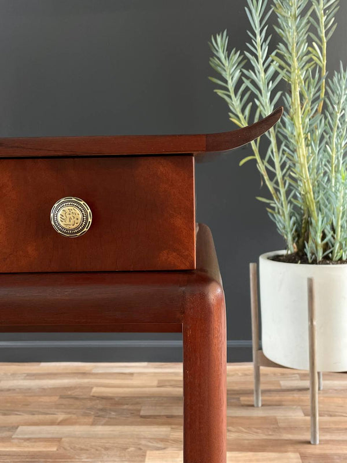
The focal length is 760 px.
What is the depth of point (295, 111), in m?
1.85
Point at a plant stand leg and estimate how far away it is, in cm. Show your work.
Location: (313, 364)
Edges: (310, 278), (315, 444)
Apparent size = sqrt((315 - 310)^2 + (444 - 278)^2) = 166 px
Real size ≈ 38.4 cm
Depth = focal length * real size / apparent size = 760 * 38.4 / 166 = 175.8 cm
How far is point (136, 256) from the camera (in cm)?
111.4
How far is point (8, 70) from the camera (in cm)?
226.7
